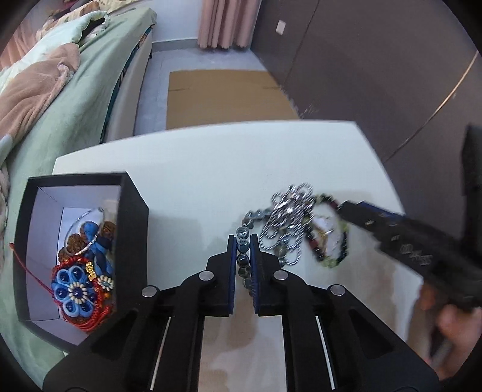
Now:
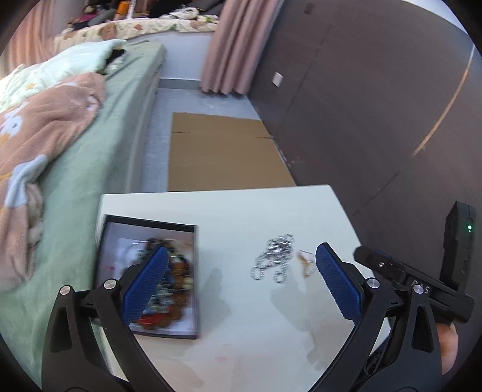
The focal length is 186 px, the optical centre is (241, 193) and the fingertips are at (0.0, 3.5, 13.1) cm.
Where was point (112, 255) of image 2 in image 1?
[53, 234]
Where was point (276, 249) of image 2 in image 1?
[287, 207]
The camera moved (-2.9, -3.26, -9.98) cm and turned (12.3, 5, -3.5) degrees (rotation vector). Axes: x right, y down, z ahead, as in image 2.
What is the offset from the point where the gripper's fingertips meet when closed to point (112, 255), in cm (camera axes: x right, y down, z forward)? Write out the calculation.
Same point in image 1: (53, 234)
Lens distortion: too large to triangulate
Depth by eye ≈ 17.2 cm
Right of the camera ≈ -15.2 cm
Down from the camera ≈ 7.4 cm
From the fingertips = (right, down, depth) - fingertips = (-15.2, 7.4, 17.2) - (0.0, 3.5, 13.1) = (-15.2, 3.9, 4.1) cm
Would the fingertips close on that exact spot? no
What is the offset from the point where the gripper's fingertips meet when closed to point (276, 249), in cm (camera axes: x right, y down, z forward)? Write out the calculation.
Same point in image 1: (287, 207)
Lens distortion: too large to triangulate
Depth by eye ≈ 26.4 cm
Right of the camera ≈ 5.3 cm
Down from the camera ≈ 8.3 cm
From the fingertips = (right, down, depth) - fingertips = (5.3, 8.3, 26.4) - (0.0, 3.5, 13.1) = (5.3, 4.8, 13.3) cm
Would the fingertips close on that exact spot? no
